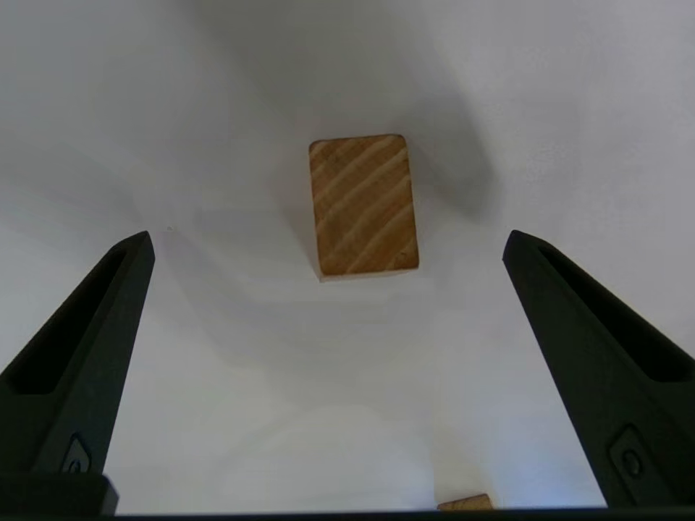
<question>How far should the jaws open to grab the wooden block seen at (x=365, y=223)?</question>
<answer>That'd be about 2.5cm.</answer>
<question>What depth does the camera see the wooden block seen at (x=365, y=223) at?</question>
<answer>About 11.8cm.</answer>
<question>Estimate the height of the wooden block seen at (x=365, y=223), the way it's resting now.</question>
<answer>It's 2.4cm tall.</answer>
